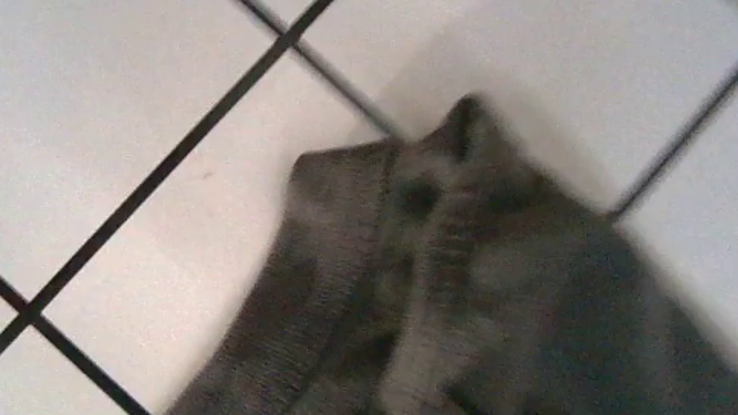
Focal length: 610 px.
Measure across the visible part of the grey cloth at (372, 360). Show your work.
Real size ≈ 13.1 cm
Endpoints: (197, 377), (696, 330)
Size in the image = √((696 - 197)² + (377 - 330)²) = 501 px
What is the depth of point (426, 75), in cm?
16.5
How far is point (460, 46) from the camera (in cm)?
16.5
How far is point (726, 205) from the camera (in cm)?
16.7
